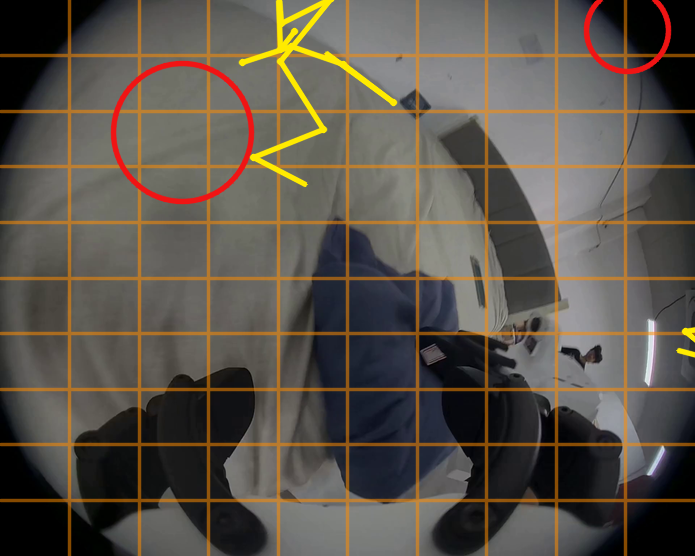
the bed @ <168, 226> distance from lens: 8 cm
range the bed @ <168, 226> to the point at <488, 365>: 25 cm
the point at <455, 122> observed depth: 95 cm
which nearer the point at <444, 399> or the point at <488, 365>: the point at <444, 399>
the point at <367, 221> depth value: 21 cm
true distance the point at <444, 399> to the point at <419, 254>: 23 cm
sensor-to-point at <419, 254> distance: 29 cm
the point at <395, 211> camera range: 27 cm
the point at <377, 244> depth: 21 cm
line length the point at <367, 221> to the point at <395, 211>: 7 cm
